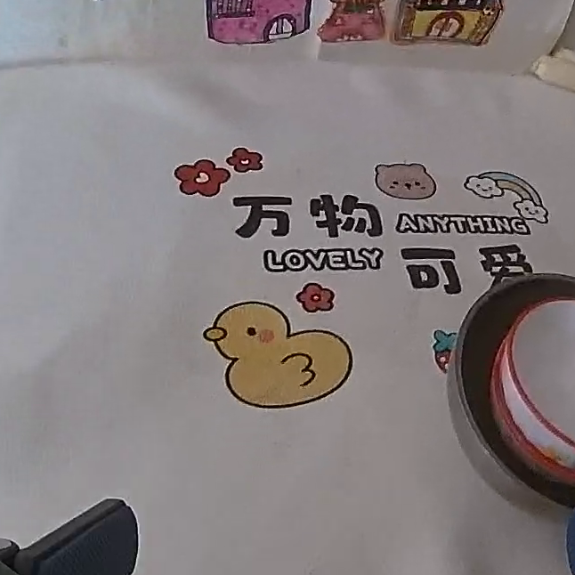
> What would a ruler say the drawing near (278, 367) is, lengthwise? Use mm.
The maximum extent of the drawing near (278, 367) is roughly 71 mm.
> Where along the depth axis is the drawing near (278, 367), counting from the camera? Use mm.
The drawing near (278, 367) lies at roughly 325 mm from the camera.
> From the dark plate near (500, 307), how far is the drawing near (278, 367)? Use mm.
The dark plate near (500, 307) and the drawing near (278, 367) are 111 mm apart.
